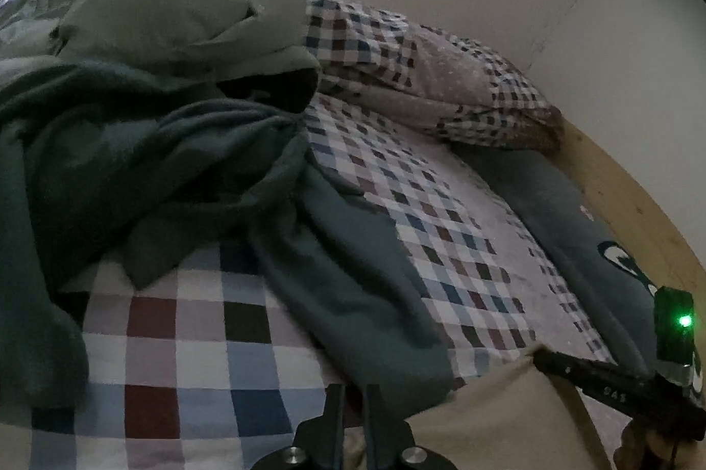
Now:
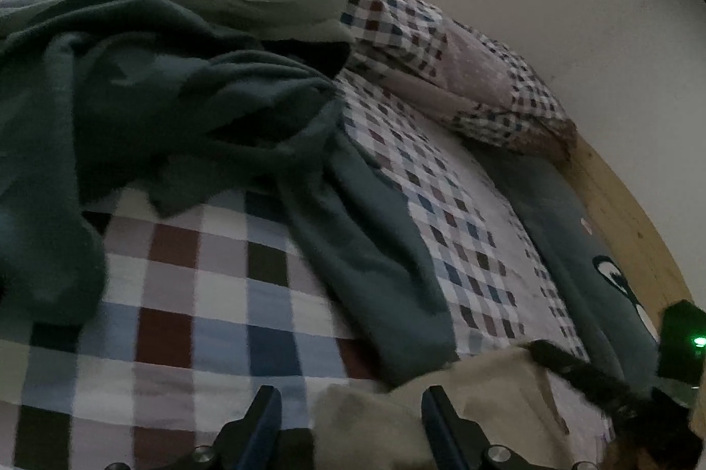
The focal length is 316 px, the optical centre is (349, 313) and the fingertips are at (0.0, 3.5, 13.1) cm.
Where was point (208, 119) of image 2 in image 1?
[162, 184]
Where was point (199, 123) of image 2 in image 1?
[154, 189]
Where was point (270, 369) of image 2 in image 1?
[259, 430]
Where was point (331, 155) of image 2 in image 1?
[302, 193]
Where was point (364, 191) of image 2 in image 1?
[339, 227]
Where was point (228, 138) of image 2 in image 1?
[190, 197]
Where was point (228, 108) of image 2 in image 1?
[181, 170]
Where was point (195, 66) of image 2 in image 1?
[143, 130]
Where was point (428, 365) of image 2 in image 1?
[427, 399]
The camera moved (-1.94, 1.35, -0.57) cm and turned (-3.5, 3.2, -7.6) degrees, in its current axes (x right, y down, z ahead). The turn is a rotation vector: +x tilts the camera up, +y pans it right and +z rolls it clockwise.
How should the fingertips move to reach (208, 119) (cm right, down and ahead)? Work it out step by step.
Match in image 1: (162, 184)
Lens distortion: large, but it mostly cancels out here
Without the rotation = (162, 184) rotated by (3.5, -3.2, 7.6) degrees = (153, 129)
Disparity in x = 153 - 208 = -55 px
Pixels from centre = 153 - 349 = -196 px
Depth = (focal length × move right - pixels from centre × move ahead) / disparity = (316 × (-1.94) - (-196) × (-0.57)) / (-55) = (-613.04 - 111.72) / (-55) = -724.76 / (-55) = 13.2 cm
Right of the camera ≈ -7.5 cm
Down from the camera ≈ -10.3 cm
Offset = (right, down, depth) - fingertips = (-7.5, -10.3, 13.2) - (0.0, 3.5, 13.1) = (-7.5, -13.8, 0.1) cm
Would the fingertips close on that exact spot? no
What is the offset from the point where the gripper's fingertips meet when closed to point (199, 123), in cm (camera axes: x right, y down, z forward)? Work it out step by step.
Match in image 1: (154, 189)
Lens distortion: large, but it mostly cancels out here
Without the rotation = (154, 189) rotated by (3.5, -3.2, 7.6) degrees = (143, 133)
Disparity in x = 143 - 199 = -56 px
Pixels from centre = 143 - 349 = -206 px
Depth = (focal length × move right - pixels from centre × move ahead) / disparity = (316 × (-1.94) - (-206) × (-0.57)) / (-56) = (-613.04 - 117.42) / (-56) = -730.46 / (-56) = 13.0 cm
Right of the camera ≈ -7.9 cm
Down from the camera ≈ -10.0 cm
Offset = (right, down, depth) - fingertips = (-7.9, -10.0, 13.0) - (0.0, 3.5, 13.1) = (-7.9, -13.5, -0.1) cm
Would the fingertips close on that exact spot? no
